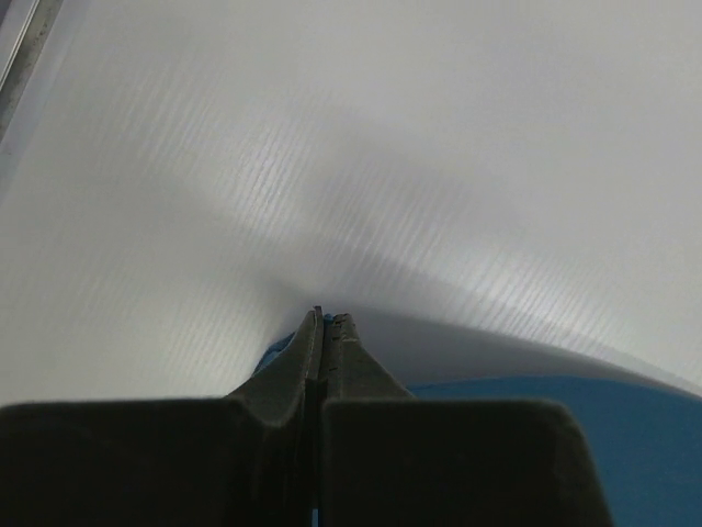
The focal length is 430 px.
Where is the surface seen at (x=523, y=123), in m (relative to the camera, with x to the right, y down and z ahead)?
(0.078, -0.067, 0.197)

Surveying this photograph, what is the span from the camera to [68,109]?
18.5 cm

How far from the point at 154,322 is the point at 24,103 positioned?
0.109 m

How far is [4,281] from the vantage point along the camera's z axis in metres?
0.196

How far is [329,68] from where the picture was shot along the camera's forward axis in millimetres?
188

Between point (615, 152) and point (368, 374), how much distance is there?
0.183m

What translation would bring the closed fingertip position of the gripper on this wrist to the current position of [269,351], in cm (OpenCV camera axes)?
(-3.5, 2.1, 5.8)

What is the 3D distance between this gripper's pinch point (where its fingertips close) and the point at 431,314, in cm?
7.5

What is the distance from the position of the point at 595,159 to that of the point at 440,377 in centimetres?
12.8

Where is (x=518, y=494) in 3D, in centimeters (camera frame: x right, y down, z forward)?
(1.2, 1.6, 3.0)

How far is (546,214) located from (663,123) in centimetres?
6.9

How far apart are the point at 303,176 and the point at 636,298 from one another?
176mm

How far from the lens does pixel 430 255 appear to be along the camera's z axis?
0.204 m

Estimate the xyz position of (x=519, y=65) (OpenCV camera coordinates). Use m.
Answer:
(0.075, -0.092, 0.193)

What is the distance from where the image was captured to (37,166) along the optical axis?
0.188 meters

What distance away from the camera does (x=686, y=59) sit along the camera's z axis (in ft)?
0.645

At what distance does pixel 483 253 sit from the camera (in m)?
0.206

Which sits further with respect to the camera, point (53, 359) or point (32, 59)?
point (53, 359)

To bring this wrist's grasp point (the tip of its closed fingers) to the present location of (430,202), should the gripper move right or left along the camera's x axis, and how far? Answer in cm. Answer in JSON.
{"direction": "right", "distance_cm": 4.2}

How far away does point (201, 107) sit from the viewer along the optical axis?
188 mm

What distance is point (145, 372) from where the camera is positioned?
0.676 feet

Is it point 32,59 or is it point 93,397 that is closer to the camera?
point 32,59

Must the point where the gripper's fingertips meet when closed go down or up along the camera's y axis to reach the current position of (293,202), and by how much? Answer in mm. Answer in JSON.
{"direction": "up", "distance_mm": 49}

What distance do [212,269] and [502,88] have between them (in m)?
0.157
